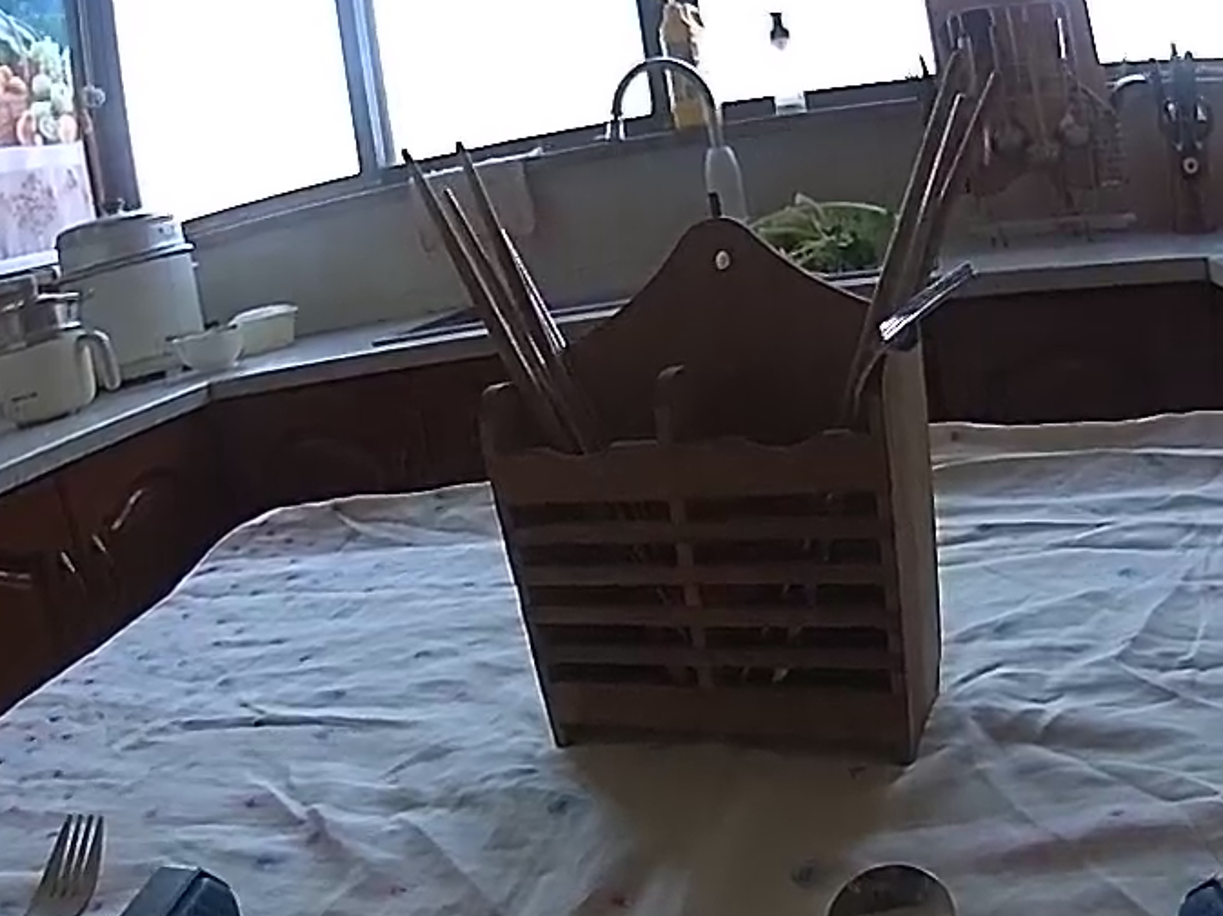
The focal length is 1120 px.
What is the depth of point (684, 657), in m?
0.395
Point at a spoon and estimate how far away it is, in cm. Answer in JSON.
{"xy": [893, 915], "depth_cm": 27.4}
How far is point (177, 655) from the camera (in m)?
0.581
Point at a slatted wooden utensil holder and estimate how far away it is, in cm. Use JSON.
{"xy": [731, 571], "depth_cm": 37.6}
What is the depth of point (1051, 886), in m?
0.295
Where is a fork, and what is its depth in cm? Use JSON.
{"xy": [75, 858], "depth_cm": 36.3}
